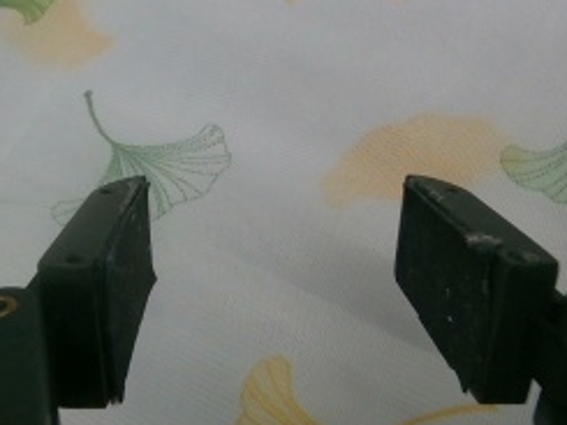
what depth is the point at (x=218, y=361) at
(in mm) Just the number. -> 130
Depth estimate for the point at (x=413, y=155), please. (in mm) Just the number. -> 146
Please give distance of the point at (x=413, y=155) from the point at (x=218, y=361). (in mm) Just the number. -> 78
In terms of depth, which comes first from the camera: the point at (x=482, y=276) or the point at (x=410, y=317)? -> point at (x=482, y=276)
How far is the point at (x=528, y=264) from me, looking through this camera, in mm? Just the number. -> 71
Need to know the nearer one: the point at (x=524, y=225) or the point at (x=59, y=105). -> point at (x=524, y=225)
